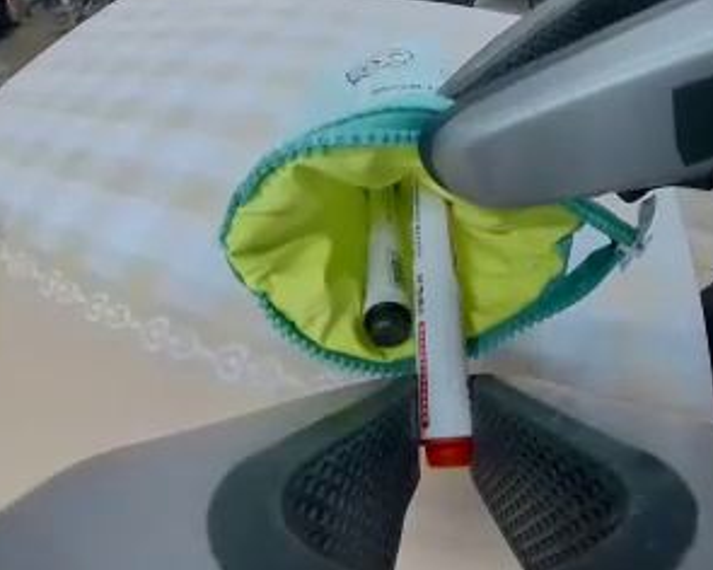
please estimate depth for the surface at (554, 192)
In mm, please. 66
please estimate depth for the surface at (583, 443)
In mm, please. 68
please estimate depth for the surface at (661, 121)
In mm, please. 49
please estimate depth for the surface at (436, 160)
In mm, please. 77
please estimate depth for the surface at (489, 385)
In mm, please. 104
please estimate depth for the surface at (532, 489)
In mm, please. 82
